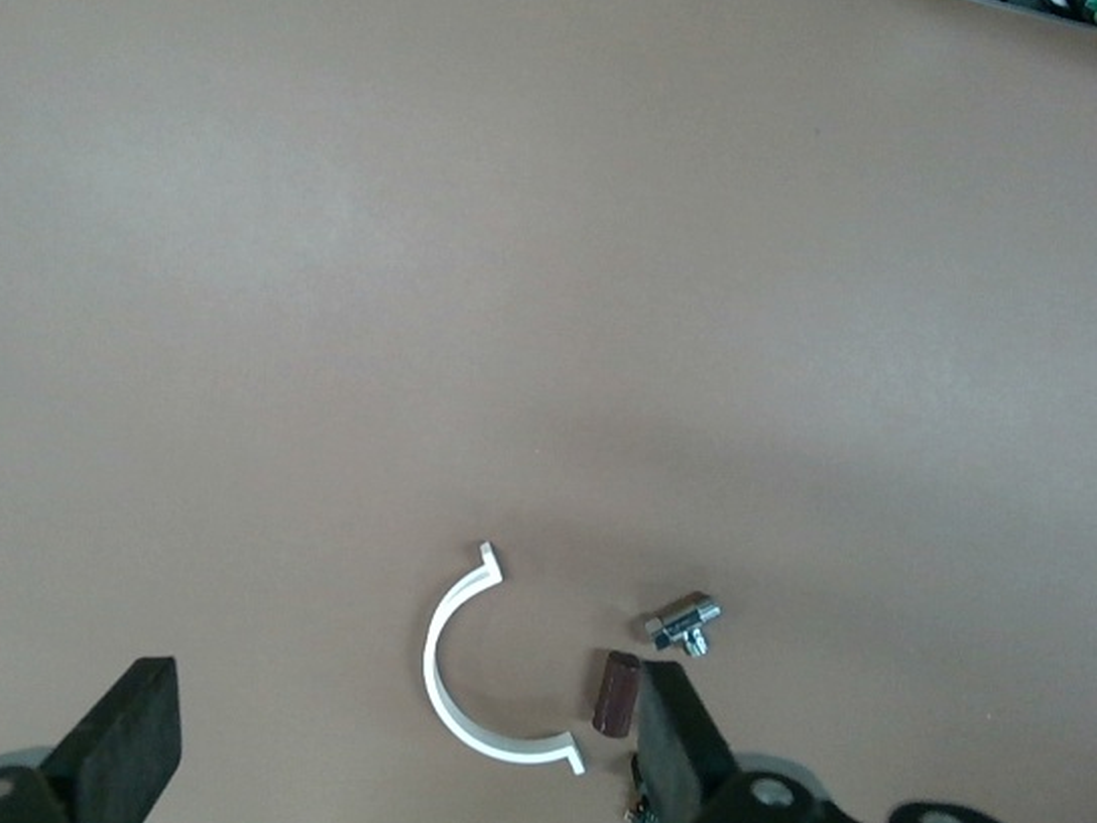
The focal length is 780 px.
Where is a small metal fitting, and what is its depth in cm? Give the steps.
Position in the image: (678, 624)
Opposite edges: (677, 644), (688, 595)
Span in pixels = √((688 - 677)² + (644 - 595)²) = 50 px
True span ≈ 4.0 cm
Depth = focal length × true span / span in pixels = 780 × 4.0 / 50 = 62.4 cm
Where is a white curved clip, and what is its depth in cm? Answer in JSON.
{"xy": [507, 749], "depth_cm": 62.9}
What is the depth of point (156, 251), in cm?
61.3
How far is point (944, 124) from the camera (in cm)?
57.9
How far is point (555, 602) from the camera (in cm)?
63.3
